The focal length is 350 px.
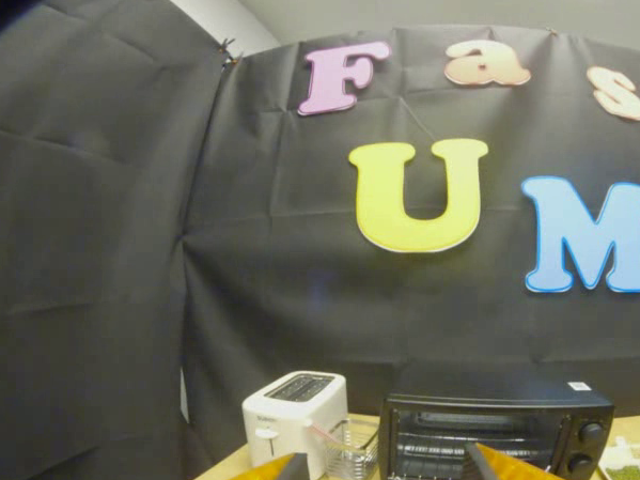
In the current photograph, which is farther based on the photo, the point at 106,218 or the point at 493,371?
the point at 106,218

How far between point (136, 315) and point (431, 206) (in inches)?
31.09

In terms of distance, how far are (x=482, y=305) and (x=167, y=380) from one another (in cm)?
83.1

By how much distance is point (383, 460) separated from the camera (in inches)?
16.53

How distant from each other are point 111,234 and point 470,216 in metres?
0.862

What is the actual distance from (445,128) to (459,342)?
0.628m

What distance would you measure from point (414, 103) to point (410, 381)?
812 millimetres

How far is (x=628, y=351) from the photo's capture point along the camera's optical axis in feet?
1.729

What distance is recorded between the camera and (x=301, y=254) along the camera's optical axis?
87.8 cm

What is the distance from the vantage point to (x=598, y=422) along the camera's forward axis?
0.286m

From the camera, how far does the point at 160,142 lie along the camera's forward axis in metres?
0.888

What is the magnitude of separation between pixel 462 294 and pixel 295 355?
45.6cm

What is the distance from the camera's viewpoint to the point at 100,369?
0.627 meters

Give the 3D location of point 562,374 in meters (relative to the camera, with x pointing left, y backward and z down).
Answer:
(-0.418, -0.437, 0.250)

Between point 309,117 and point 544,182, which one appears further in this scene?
point 309,117

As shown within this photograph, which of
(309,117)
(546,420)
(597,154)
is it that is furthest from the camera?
(309,117)

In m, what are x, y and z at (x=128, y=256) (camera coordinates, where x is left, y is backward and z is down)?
(0.479, -0.760, 0.021)

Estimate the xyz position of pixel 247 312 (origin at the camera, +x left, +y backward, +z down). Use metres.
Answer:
(0.203, -0.901, 0.217)

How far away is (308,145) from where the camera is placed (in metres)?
0.954

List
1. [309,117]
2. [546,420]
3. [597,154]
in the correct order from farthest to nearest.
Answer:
[309,117], [597,154], [546,420]

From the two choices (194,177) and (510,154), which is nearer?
(510,154)

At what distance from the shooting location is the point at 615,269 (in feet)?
1.937

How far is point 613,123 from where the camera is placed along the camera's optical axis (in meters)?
0.653
